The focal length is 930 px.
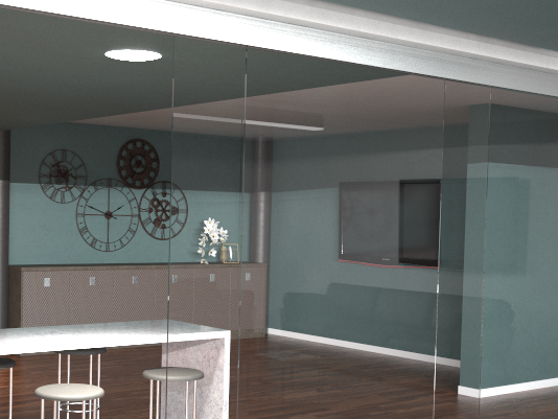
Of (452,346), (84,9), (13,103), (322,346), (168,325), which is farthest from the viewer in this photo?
(13,103)

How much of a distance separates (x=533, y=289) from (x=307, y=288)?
132cm

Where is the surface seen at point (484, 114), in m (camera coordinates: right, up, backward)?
(0.81, 0.38, -3.80)

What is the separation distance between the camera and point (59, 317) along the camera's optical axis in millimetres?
8548

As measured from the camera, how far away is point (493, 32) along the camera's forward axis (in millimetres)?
3536

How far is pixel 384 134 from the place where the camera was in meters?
3.42

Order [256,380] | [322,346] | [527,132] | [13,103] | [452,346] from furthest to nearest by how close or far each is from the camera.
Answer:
[13,103], [527,132], [452,346], [322,346], [256,380]

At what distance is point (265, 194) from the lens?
3046 mm

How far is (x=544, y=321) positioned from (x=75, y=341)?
2186mm

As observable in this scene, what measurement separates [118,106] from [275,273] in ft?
10.6

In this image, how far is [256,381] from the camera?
9.94 feet

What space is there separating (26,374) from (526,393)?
459 cm

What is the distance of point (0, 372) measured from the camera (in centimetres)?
742

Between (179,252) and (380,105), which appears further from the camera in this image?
(380,105)

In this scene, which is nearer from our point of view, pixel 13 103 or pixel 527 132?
pixel 527 132

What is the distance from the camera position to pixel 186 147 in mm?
2843

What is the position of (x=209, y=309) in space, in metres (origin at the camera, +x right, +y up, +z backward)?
(-0.22, -0.32, -2.91)

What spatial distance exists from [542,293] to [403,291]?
35.3 inches

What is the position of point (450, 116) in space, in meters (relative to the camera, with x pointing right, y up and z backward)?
(0.66, 0.36, -3.67)

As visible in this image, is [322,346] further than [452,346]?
No

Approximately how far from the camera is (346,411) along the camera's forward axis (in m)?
3.31

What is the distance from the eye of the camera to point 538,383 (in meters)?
4.09

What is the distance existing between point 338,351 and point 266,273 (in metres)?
0.44
